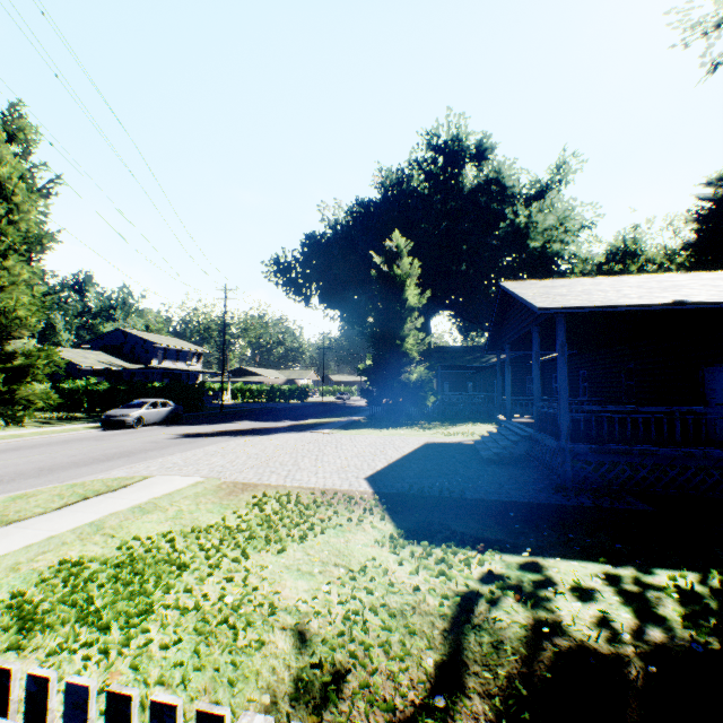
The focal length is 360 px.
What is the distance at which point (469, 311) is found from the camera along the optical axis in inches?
2005

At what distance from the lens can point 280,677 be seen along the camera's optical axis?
3.58m

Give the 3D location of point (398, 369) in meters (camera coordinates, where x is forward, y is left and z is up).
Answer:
(25.36, -2.58, -0.59)

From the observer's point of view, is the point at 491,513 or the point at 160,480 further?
the point at 160,480

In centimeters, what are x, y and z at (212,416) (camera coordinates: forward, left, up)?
(2953, 1214, -448)

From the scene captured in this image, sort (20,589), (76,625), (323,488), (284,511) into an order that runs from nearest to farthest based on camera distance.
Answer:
(76,625) < (20,589) < (284,511) < (323,488)

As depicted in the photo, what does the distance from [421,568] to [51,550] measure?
5465 millimetres

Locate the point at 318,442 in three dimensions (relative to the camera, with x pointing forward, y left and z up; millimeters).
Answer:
(16266, 1957, -3634)

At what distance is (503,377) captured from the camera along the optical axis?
99.2 feet

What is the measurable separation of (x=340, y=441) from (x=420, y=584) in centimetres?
1214

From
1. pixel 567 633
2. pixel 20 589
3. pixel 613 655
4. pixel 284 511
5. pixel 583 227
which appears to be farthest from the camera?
pixel 583 227

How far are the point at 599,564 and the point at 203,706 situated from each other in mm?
5757

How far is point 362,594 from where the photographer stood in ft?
15.0

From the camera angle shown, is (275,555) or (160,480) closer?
(275,555)

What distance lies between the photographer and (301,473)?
10305 mm

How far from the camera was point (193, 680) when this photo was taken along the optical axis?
3498 mm

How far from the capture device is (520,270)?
150 ft

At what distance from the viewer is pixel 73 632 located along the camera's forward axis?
11.9ft

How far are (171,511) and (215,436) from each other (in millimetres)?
11066

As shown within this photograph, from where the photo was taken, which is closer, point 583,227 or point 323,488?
point 323,488

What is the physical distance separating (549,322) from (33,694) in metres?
12.1

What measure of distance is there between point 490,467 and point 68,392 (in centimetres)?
4040

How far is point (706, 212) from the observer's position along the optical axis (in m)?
37.8
